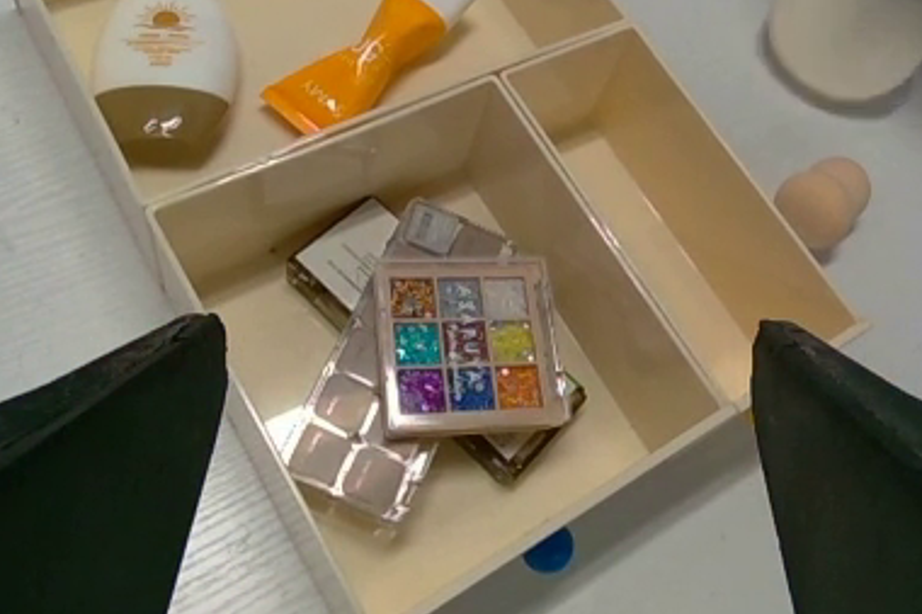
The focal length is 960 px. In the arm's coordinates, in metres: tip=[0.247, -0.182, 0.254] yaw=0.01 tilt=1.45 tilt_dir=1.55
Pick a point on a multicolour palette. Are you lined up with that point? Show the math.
Multicolour palette: at (469, 360)
Where the gripper would land if lowered vertically: (348, 602)
Error right in the picture: about 0.037 m
Error up in the picture: about 0.090 m
Picture right, in the arm's axes = (cos(yaw), sin(yaw)) = (cos(0.01), sin(0.01)) = (1.000, 0.010)
Picture up, in the arm's axes = (-sin(yaw), cos(yaw)) = (-0.010, 1.000)
Move = error right * picture right + error up * picture up = 0.037 * (1.000, 0.010) + 0.090 * (-0.010, 1.000) = (0.036, 0.090) m
Goal = tip + move = (0.247, -0.182) + (0.036, 0.090) = (0.283, -0.092) m
Length of the move = sqrt(0.036^2 + 0.090^2) = 0.097 m
Lined up (within 0.02 m)? 0.097 >= 0.02, so no
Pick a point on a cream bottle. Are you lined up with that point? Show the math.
Cream bottle: at (166, 57)
Where the gripper would land if lowered vertically: (348, 602)
Error right in the picture: about -0.102 m
Error up in the picture: about 0.216 m
Picture right, in the arm's axes = (cos(yaw), sin(yaw)) = (cos(0.01), sin(0.01)) = (1.000, 0.010)
Picture up, in the arm's axes = (-sin(yaw), cos(yaw)) = (-0.010, 1.000)
Move = error right * picture right + error up * picture up = -0.102 * (1.000, 0.010) + 0.216 * (-0.010, 1.000) = (-0.104, 0.215) m
Goal = tip + move = (0.247, -0.182) + (-0.104, 0.215) = (0.143, 0.033) m
Length of the move = sqrt((-0.104)^2 + 0.215^2) = 0.239 m
Lined up (within 0.02 m)? 0.239 >= 0.02, so no
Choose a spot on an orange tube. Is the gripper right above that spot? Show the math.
Orange tube: at (338, 86)
Where the gripper would land if lowered vertically: (348, 602)
Error right in the picture: about -0.027 m
Error up in the picture: about 0.219 m
Picture right, in the arm's axes = (cos(yaw), sin(yaw)) = (cos(0.01), sin(0.01)) = (1.000, 0.010)
Picture up, in the arm's axes = (-sin(yaw), cos(yaw)) = (-0.010, 1.000)
Move = error right * picture right + error up * picture up = -0.027 * (1.000, 0.010) + 0.219 * (-0.010, 1.000) = (-0.029, 0.219) m
Goal = tip + move = (0.247, -0.182) + (-0.029, 0.219) = (0.218, 0.037) m
Length of the move = sqrt((-0.029)^2 + 0.219^2) = 0.221 m
Lined up (within 0.02 m)? 0.221 >= 0.02, so no
